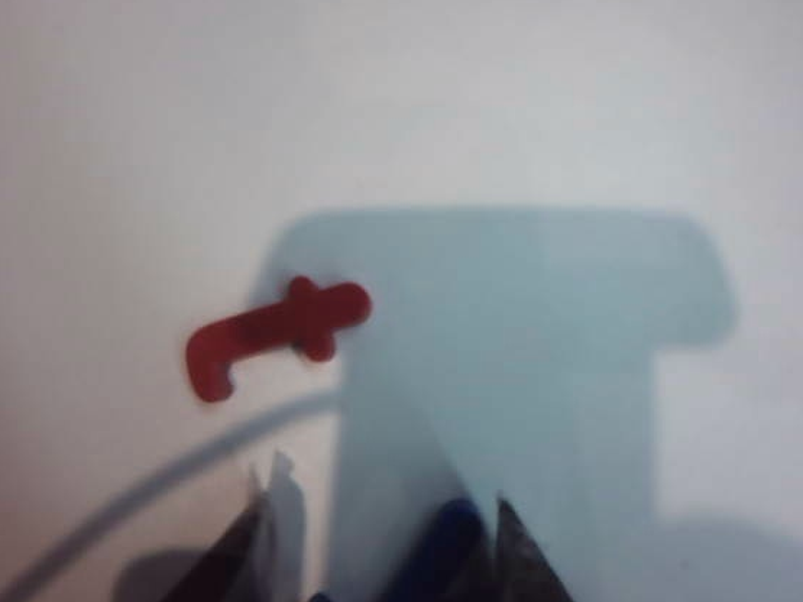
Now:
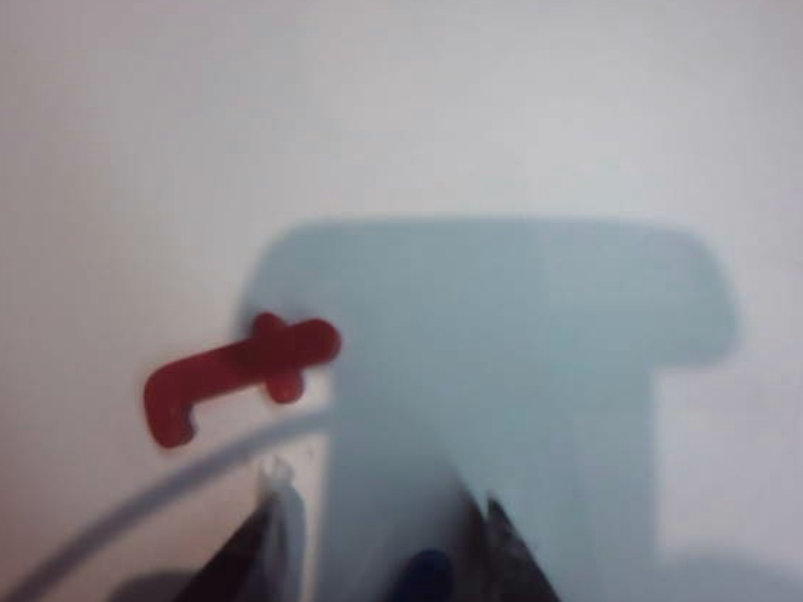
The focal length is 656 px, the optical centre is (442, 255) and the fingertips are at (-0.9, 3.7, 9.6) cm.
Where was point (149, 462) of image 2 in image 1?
[191, 417]
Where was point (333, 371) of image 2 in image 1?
[354, 344]
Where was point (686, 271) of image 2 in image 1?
[686, 258]
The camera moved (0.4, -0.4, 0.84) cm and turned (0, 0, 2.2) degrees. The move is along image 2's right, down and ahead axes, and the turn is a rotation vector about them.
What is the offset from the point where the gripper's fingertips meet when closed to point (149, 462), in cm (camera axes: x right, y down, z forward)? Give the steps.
In image 1: (191, 417)
Lens distortion: small
Corrected for the turn = (191, 417) rotated by (0, 0, -2.2) degrees = (197, 427)
Disparity in x = 197 − 149 = 48 px
Pixels from centre = 197 − 442 = -245 px
Depth = (focal length × move right − pixels from centre × move ahead) ÷ disparity = (656 × 0.4 − (-245) × 0.84) ÷ 48 = (262.4 − (-205.8)) ÷ 48 = 468.2 ÷ 48 = 9.8 cm
Right of the camera = (x − centre x) × depth ÷ focal length = (149 − 442) × 9.8 ÷ 656 = -4.4 cm
Down from the camera = (y − centre y) × depth ÷ focal length = (462 − 255) × 9.8 ÷ 656 = 3.1 cm
Offset = (right, down, depth) − fingertips = (-4.4, 3.1, 9.8) − (-0.9, 3.7, 9.6) = (-3.5, -0.6, 0.2) cm
Would the fingertips close on that exact spot? maybe
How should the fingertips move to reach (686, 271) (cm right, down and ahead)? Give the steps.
In image 1: (686, 258)
Lens distortion: small
Corrected for the turn = (686, 258) rotated by (0, 0, -2.2) degrees = (686, 249)
Disparity in y = 249 − 271 = -22 px
Pixels from centre = 249 − 255 = -6 px
Depth = (focal length × move down − pixels from centre × move ahead) ÷ disparity = (656 × (-0.4) − (-6) × 0.84) ÷ (-22) = (-262.4 − (-5.04)) ÷ (-22) = -257.36 ÷ (-22) = 11.7 cm
Right of the camera = (x − centre x) × depth ÷ focal length = (686 − 442) × 11.7 ÷ 656 = 4.4 cm
Down from the camera = (y − centre y) × depth ÷ focal length = (271 − 255) × 11.7 ÷ 656 = 0.3 cm
Offset = (right, down, depth) − fingertips = (4.4, 0.3, 11.7) − (-0.9, 3.7, 9.6) = (5.3, -3.4, 2.1) cm
Would the fingertips close on that exact spot? no
